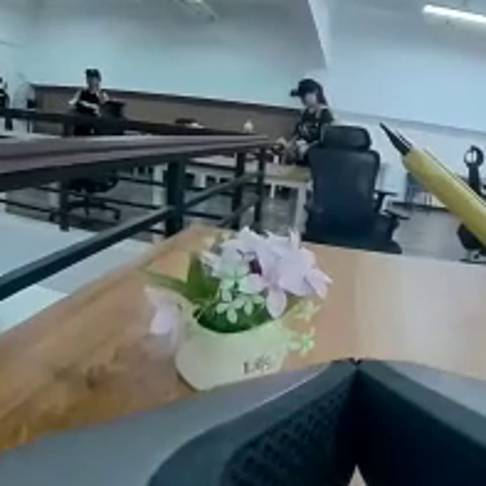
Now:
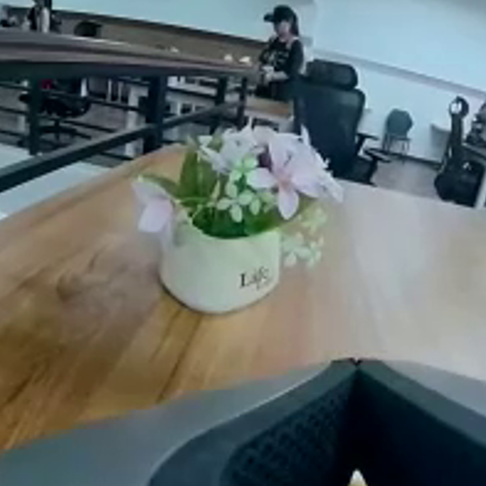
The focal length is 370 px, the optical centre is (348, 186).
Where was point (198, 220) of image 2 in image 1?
[202, 320]
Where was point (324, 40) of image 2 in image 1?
[339, 101]
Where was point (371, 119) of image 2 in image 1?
[389, 175]
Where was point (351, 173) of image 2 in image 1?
[371, 232]
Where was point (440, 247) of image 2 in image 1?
[445, 314]
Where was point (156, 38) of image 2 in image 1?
[179, 110]
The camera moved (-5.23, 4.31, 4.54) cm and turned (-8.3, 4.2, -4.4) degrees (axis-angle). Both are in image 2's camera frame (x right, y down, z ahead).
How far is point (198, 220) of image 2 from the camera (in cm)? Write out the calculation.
Same point in image 1: (202, 320)
Lens distortion: too large to triangulate
Estimated depth: about 34.5 cm
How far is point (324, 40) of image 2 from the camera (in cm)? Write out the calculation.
Same point in image 1: (339, 101)
Lens distortion: too large to triangulate
Estimated depth: about 520.2 cm
